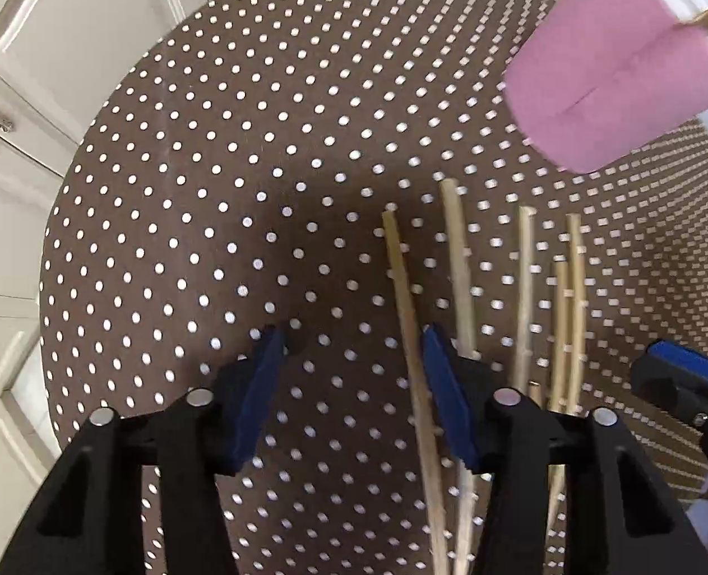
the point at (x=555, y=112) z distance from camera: 12.4 centimeters.
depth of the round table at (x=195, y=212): 13.0 centimeters.
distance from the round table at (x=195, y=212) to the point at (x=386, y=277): 8.3 centimeters.
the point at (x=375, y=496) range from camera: 13.1 centimeters.
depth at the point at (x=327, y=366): 13.3 centimeters.
